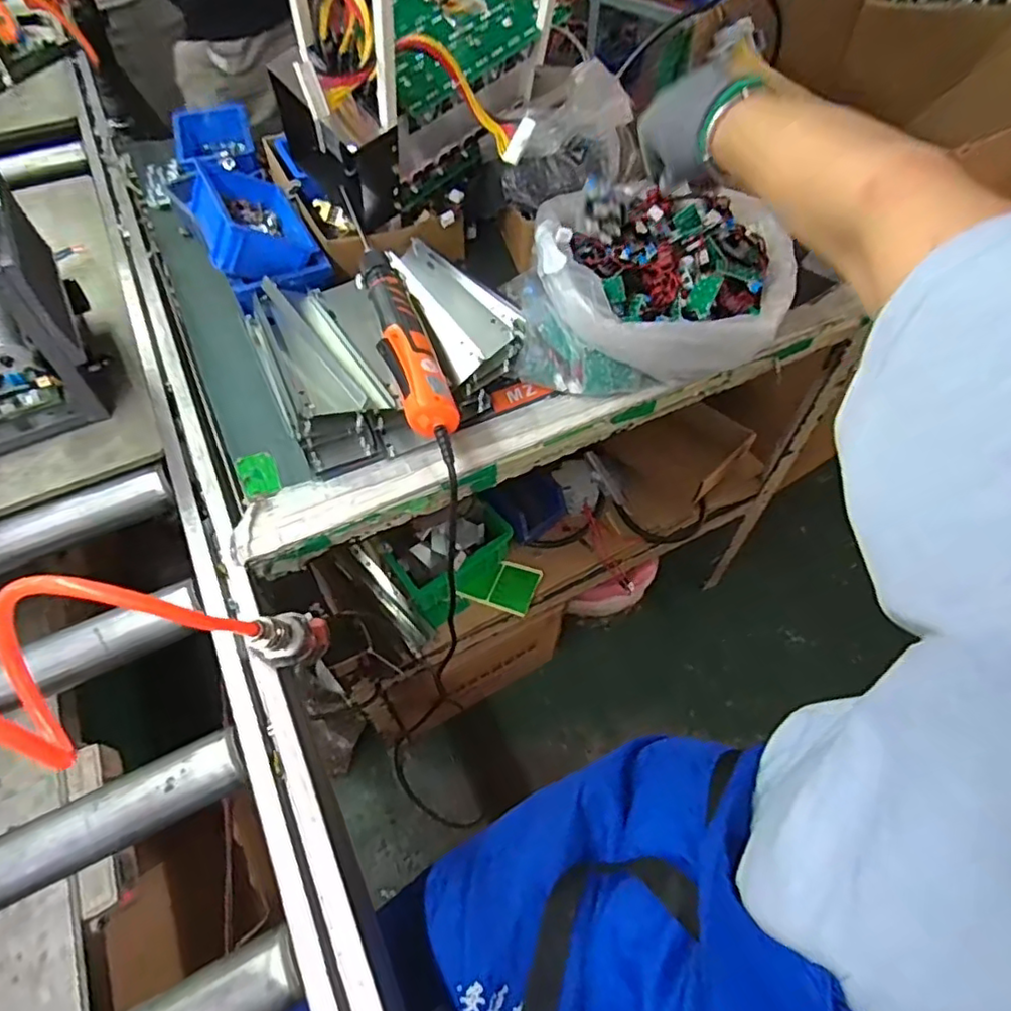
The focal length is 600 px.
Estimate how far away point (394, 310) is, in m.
0.58
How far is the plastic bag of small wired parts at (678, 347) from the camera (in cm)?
63.3
